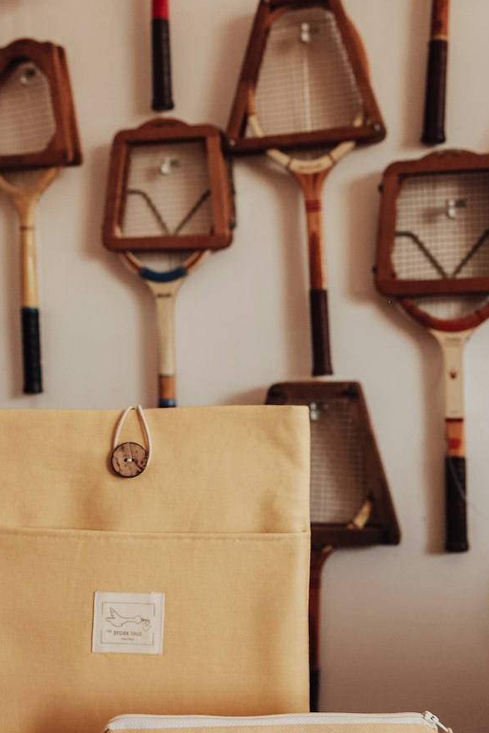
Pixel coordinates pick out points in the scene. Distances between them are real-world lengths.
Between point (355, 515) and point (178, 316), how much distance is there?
56 centimetres

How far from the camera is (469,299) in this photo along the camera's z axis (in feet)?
5.47

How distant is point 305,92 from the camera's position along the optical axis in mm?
1759

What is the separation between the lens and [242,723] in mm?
810

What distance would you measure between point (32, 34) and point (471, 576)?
4.93 ft

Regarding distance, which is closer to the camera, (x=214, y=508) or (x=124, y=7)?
(x=214, y=508)

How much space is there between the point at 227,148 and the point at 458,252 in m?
0.51

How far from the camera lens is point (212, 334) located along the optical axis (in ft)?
6.04

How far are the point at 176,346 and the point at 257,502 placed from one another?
94 centimetres

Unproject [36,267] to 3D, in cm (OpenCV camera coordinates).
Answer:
(-46, -22, 194)

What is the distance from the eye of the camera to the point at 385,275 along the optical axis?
167 centimetres

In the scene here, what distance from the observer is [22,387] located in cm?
198

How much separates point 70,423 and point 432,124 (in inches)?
40.2

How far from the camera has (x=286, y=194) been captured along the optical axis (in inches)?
70.6

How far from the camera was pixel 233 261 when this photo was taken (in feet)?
6.00

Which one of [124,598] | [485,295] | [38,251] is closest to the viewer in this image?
[124,598]

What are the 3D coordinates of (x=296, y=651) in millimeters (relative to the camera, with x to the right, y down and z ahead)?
(58, 314, 941)

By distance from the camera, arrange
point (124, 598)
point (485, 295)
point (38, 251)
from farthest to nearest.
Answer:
point (38, 251) → point (485, 295) → point (124, 598)

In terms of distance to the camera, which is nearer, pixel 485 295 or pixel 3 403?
pixel 485 295

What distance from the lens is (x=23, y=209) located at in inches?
76.0

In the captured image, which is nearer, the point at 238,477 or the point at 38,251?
the point at 238,477

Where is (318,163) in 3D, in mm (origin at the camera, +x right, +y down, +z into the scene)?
(143, -392, 1720)

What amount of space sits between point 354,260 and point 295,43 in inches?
17.5
